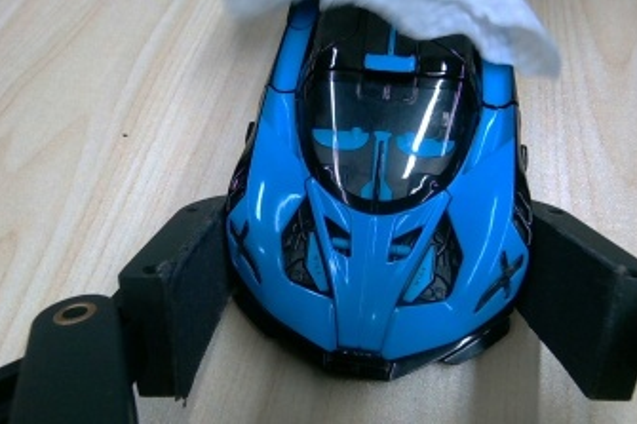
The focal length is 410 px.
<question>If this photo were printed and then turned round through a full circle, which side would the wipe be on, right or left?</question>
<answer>right</answer>
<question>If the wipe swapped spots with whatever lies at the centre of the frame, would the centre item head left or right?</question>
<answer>right</answer>
